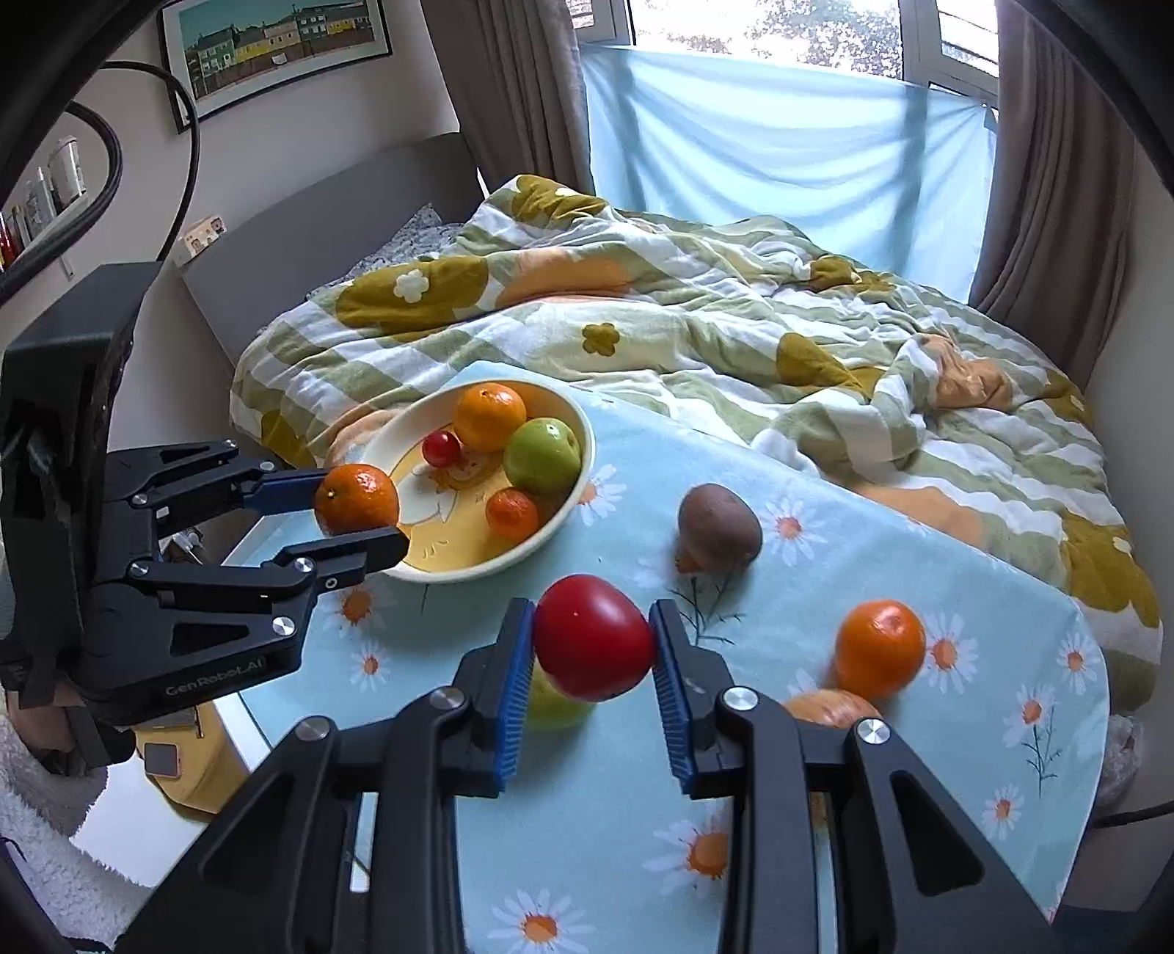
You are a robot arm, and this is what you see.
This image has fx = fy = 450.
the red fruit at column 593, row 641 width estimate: 3 cm.
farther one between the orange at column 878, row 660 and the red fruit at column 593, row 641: The orange.
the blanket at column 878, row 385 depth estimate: 55 cm.
